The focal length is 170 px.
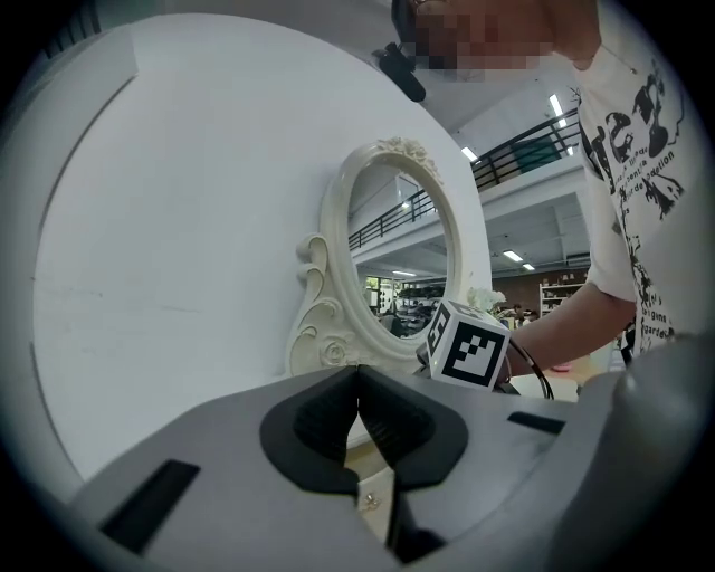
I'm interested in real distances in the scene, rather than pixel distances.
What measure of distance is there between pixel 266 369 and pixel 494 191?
2970 millimetres

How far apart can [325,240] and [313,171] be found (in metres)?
0.226

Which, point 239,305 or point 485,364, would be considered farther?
point 239,305

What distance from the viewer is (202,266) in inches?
11.25

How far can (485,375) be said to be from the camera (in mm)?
123

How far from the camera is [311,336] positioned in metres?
0.320

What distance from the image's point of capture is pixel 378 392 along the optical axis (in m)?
0.081

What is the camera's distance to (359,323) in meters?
0.358

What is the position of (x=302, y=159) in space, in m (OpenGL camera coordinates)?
(-0.147, 0.339, -0.387)

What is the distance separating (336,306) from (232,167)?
434mm

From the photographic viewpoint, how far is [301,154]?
38.6 centimetres

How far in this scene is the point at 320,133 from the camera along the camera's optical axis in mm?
413

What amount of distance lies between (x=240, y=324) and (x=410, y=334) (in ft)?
1.478

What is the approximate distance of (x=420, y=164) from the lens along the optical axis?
0.510 meters

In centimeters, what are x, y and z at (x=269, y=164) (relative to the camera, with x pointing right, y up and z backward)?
(-22.3, 30.6, -35.4)

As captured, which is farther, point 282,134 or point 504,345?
point 282,134

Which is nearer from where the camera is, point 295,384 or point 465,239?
point 295,384

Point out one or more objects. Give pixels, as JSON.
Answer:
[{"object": "shared carved mirror", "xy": [402, 246]}]
